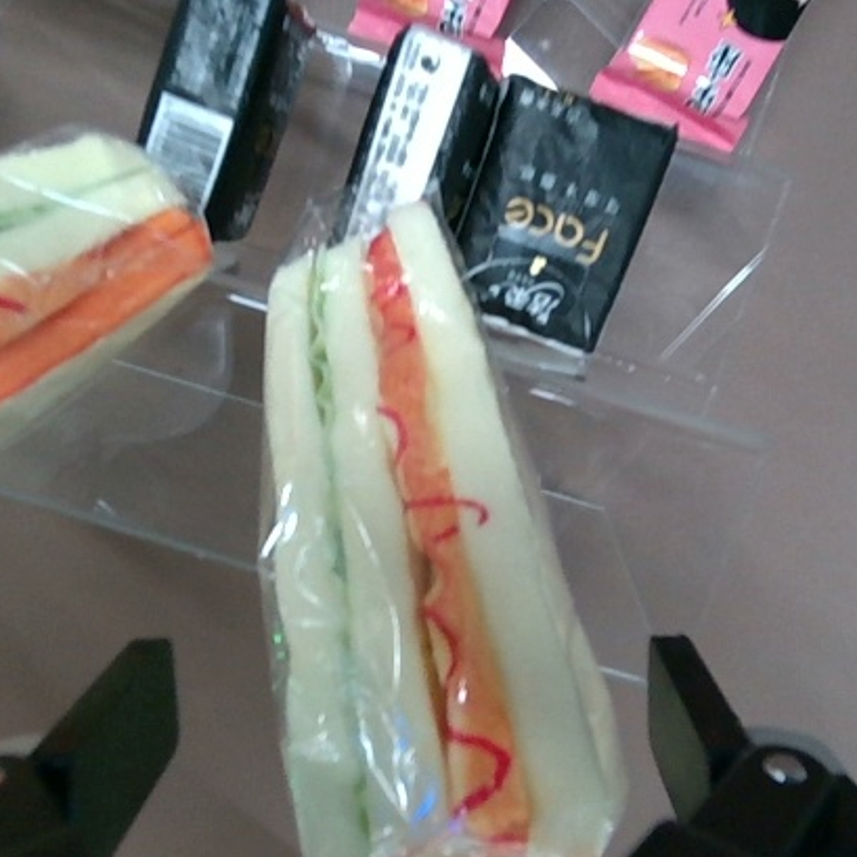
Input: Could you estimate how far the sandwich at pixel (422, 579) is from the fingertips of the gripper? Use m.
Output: 0.016 metres
